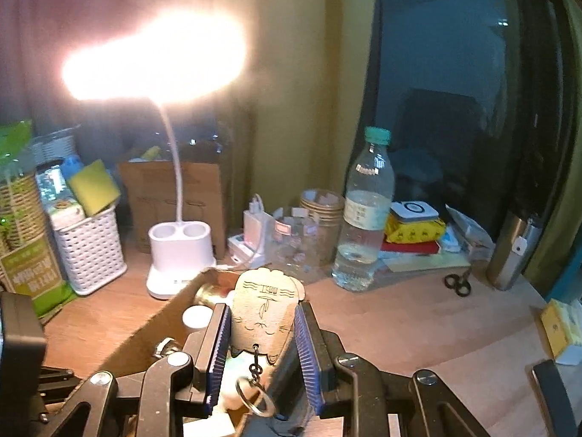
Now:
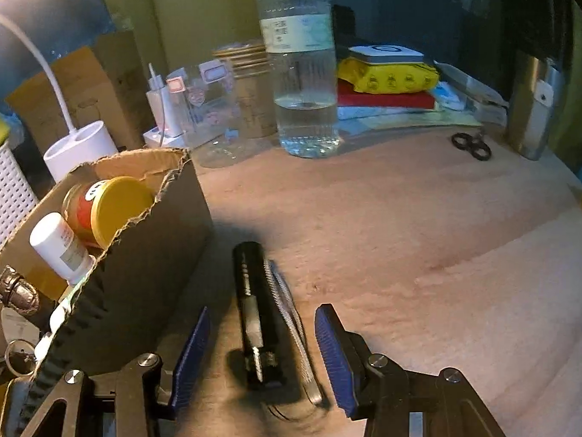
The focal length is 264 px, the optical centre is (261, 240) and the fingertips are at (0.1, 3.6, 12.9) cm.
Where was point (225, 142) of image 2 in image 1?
[294, 265]
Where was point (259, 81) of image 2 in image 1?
[329, 231]
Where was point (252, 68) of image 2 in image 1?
[328, 221]
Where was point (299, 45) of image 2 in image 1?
[369, 226]
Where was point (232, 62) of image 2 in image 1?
[318, 216]
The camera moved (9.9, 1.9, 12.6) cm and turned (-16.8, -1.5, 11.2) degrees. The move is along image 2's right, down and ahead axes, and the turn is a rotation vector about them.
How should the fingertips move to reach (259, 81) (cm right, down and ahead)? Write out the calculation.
Match in image 1: (329, 231)
Lens distortion: large, but it mostly cancels out here
With the camera's turn undone = (329, 231) rotated by (16.8, 1.5, -11.2) degrees = (330, 135)
Shift in x = 330 - 259 = 71 px
Pixels from centre = 330 - 261 = 69 px
Depth = (focal length * move right - pixels from centre * move ahead) / shift = (264 * 9.9 - 69 * 12.6) / 71 = (2613.6 - 869.4) / 71 = 1744.2 / 71 = 24.6 cm
Right of the camera ≈ -0.2 cm
Down from the camera ≈ -17.1 cm
From the fingertips = (right, down, depth) - fingertips = (-0.2, -17.1, 24.6) - (0.1, 3.6, 12.9) = (-0.3, -20.7, 11.7) cm
Is that point where the fingertips would close? no
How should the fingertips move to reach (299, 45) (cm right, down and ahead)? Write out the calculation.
Match in image 1: (369, 226)
Lens distortion: too large to triangulate
Depth by eye ≈ 16.5 cm
Right of the camera ≈ 3.0 cm
Down from the camera ≈ -15.4 cm
From the fingertips = (right, down, depth) - fingertips = (3.0, -15.4, 16.5) - (0.1, 3.6, 12.9) = (2.9, -19.0, 3.6) cm
Is that point where the fingertips would close? no
